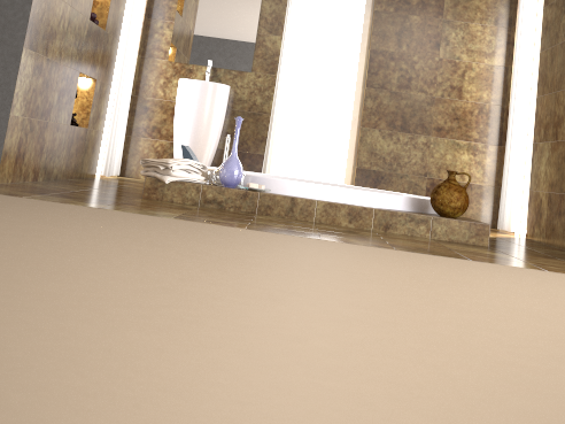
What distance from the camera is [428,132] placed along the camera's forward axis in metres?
9.09

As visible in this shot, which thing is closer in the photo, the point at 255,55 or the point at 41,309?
the point at 41,309

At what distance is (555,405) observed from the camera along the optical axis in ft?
5.43

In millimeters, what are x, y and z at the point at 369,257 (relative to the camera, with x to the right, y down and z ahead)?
(329, 163, 3960)

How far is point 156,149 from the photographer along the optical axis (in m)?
9.12

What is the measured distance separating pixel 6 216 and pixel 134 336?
6.44 feet

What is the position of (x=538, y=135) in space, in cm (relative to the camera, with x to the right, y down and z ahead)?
(196, -57, 774)

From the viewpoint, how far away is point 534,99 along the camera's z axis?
347 inches

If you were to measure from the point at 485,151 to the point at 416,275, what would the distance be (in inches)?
228

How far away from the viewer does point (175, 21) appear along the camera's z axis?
9.05 meters

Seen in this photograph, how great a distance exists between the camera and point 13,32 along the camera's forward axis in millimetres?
5279

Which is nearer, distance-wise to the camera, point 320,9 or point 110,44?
point 110,44

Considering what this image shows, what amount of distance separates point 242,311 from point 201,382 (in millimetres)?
685

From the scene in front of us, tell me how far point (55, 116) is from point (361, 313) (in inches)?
169

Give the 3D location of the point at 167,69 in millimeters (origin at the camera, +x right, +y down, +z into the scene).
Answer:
(-1056, -1262, 9086)

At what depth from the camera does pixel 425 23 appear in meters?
9.04

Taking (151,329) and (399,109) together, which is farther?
(399,109)

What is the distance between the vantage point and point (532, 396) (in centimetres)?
169

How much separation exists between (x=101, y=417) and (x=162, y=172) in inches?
187

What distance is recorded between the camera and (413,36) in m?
9.05

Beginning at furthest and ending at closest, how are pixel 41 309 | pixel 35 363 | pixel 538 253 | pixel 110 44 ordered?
pixel 110 44, pixel 538 253, pixel 41 309, pixel 35 363

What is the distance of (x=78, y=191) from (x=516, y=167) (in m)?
3.92

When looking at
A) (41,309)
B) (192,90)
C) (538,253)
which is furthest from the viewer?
(192,90)
